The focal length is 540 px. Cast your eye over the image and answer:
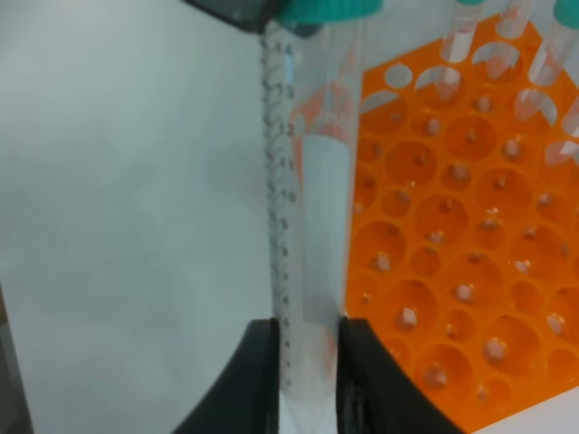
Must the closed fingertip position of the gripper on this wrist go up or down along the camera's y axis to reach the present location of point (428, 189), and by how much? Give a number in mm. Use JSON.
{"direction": "up", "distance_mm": 48}

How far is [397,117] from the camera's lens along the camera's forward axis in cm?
32.3

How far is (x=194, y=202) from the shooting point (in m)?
0.367

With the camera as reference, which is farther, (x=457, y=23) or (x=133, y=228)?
(x=133, y=228)

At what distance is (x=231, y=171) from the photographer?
1.204 feet

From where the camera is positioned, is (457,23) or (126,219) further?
(126,219)

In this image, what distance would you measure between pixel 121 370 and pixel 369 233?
0.180 metres

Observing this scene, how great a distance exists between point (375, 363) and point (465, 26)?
0.853 ft

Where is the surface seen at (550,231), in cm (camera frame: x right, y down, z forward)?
(14.3, 0.6, 30.0)

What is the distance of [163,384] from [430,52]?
10.27 inches

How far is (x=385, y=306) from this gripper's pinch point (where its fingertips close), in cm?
19.1

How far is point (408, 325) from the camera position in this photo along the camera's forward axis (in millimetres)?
299

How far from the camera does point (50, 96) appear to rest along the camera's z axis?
38.3 cm

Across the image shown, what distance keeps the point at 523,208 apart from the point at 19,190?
324 mm

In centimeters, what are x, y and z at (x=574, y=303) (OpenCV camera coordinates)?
(15.1, 4.4, 29.0)

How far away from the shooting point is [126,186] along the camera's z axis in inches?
14.64

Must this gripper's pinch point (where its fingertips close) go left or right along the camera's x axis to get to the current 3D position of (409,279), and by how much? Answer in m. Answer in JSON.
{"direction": "right", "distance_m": 0.063}

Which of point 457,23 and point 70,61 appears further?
point 70,61

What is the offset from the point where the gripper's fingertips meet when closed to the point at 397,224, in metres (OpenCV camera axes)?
(0.057, -0.028, 0.186)

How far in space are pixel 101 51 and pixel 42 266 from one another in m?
0.154

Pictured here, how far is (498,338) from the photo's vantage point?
0.293m

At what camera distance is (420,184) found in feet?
1.033

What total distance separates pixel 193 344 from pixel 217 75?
0.595 feet

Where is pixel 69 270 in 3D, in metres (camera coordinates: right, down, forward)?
(-0.146, 0.034, 0.367)

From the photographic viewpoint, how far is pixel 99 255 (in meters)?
0.367
